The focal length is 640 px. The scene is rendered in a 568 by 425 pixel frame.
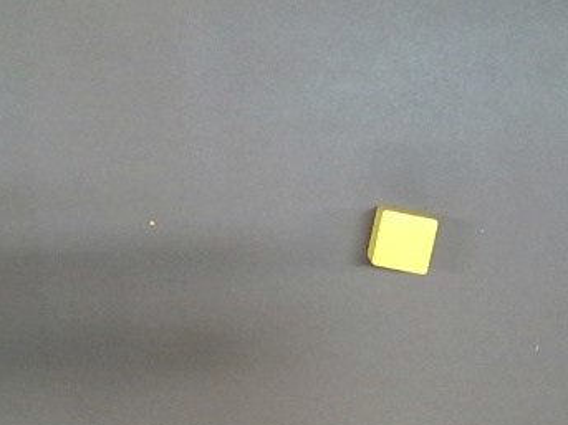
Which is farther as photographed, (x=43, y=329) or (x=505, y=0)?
(x=43, y=329)

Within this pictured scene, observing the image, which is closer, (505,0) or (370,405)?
(505,0)

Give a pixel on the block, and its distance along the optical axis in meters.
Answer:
(404,240), 0.562 meters

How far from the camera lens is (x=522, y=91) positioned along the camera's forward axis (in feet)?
1.94

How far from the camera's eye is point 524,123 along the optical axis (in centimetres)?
59.3

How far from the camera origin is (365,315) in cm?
61.4

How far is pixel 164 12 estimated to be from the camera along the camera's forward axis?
1.944 feet

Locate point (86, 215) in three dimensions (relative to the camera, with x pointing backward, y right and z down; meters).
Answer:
(-0.612, -0.188, 0.004)

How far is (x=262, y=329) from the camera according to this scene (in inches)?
24.33

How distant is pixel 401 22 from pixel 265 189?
0.19m

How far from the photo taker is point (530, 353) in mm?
613

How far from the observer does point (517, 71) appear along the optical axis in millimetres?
588

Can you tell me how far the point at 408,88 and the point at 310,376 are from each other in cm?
28.8

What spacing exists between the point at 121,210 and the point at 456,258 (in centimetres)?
32.1

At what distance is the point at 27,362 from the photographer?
628 millimetres

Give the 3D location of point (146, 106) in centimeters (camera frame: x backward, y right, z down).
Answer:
(-60.1, -12.7, -9.7)

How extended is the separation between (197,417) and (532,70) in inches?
18.00
